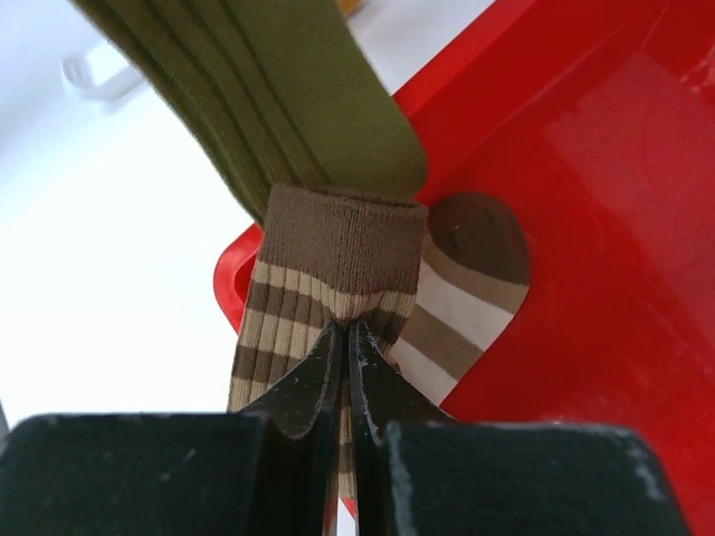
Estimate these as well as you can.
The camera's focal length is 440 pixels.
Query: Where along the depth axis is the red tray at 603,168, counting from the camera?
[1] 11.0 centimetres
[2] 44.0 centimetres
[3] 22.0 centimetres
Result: 3
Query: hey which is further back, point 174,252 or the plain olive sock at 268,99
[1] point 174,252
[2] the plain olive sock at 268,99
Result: 1
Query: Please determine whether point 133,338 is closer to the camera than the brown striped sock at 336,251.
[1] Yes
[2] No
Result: 2
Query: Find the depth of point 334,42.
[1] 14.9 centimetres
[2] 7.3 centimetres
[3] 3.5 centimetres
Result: 1
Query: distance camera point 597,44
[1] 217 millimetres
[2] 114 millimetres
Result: 1
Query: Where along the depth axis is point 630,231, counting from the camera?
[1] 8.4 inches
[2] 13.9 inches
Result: 1
